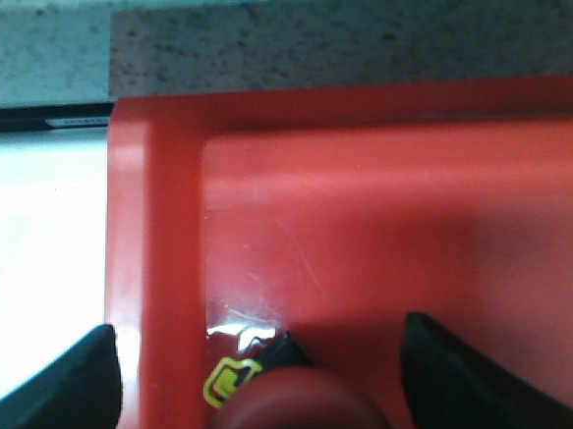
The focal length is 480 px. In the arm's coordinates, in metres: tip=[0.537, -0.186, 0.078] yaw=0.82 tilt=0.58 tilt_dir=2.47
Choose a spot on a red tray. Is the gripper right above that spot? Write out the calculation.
Red tray: at (323, 213)
Spot straight below the gripper: (268, 356)
Offset right in the image ≈ 0.018 m
Offset up in the image ≈ 0.047 m
Image right, in the arm's axes = (cos(yaw), sin(yaw)) = (cos(0.82), sin(0.82)) = (0.682, 0.731)
Image up, in the arm's axes = (-sin(yaw), cos(yaw)) = (-0.731, 0.682)
Move = offset right · image right + offset up · image up = 0.018 · (0.682, 0.731) + 0.047 · (-0.731, 0.682) = (-0.022, 0.045) m
Goal = tip + move = (0.537, -0.186) + (-0.022, 0.045) = (0.515, -0.141) m
Length of the move = √((-0.022)² + 0.045²) = 0.050 m
Lined up (within 0.02 m)? 0.050 ≥ 0.02, so no
